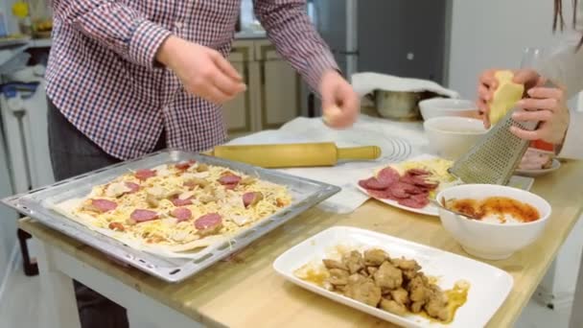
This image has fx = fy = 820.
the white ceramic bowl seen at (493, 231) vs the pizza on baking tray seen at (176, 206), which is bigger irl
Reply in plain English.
The pizza on baking tray, by longest dimension.
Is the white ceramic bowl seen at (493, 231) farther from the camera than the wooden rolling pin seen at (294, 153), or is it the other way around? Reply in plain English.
That would be the wooden rolling pin.
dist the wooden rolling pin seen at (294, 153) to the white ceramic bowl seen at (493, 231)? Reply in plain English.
Just about 54 centimeters.
